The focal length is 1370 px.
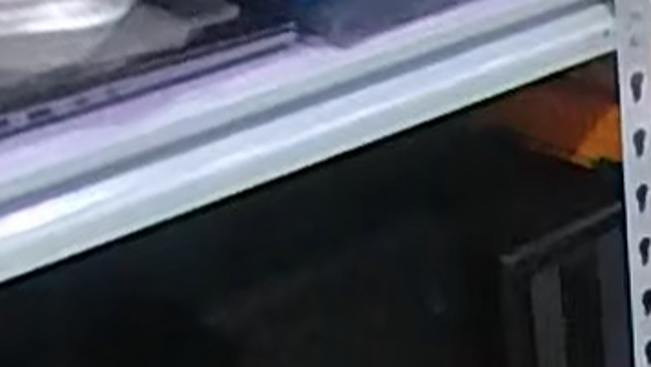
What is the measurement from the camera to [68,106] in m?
0.689

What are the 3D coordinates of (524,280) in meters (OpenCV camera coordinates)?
(0.125, 0.061, 0.855)

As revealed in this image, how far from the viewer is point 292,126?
71.4 centimetres

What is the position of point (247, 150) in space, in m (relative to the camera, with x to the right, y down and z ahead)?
(-0.040, -0.017, 0.699)

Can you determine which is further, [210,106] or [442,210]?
[442,210]

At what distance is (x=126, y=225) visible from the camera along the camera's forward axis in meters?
0.673

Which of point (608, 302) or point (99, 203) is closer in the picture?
point (99, 203)

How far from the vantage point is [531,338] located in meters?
0.885

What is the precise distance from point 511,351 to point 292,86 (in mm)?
271

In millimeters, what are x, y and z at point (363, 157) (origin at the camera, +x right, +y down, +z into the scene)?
(21, -14, 746)

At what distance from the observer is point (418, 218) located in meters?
0.805

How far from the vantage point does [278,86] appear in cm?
71.9

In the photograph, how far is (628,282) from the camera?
858 mm

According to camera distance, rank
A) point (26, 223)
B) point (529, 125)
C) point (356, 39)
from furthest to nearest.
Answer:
point (529, 125) → point (356, 39) → point (26, 223)

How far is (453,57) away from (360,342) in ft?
0.665

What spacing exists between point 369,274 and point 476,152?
9.8 cm

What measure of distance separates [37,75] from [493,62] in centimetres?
25.7

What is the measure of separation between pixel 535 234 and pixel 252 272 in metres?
0.186

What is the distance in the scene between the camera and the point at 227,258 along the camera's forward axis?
788mm

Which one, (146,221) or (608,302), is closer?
(146,221)

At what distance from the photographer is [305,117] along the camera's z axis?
2.343 ft

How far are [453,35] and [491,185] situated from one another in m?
0.124

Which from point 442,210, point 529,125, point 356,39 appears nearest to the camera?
point 356,39
